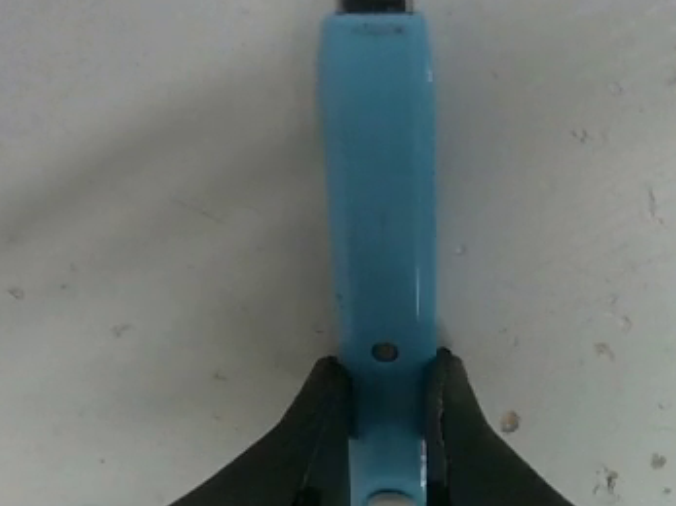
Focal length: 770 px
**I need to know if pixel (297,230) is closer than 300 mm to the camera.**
yep

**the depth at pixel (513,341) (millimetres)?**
Approximately 143 mm.

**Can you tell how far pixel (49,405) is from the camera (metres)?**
Depth: 0.164 m.

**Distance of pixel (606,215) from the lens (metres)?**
Depth: 0.129 m.

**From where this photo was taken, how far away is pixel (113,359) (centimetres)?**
Roughly 15.6 cm.

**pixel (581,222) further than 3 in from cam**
yep

